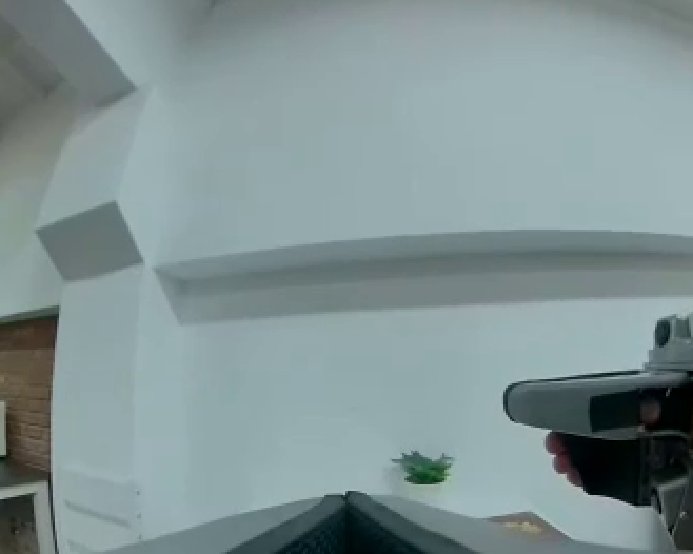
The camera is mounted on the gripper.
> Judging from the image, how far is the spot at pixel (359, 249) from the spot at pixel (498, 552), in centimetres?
83.9 cm
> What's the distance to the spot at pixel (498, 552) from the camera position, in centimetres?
5.7 cm
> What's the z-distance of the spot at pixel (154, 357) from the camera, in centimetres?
82.7 cm
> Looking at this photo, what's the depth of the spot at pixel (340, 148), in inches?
37.0 in
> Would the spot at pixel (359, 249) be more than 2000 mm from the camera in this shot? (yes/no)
no
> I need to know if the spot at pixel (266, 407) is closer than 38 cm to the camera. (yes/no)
no
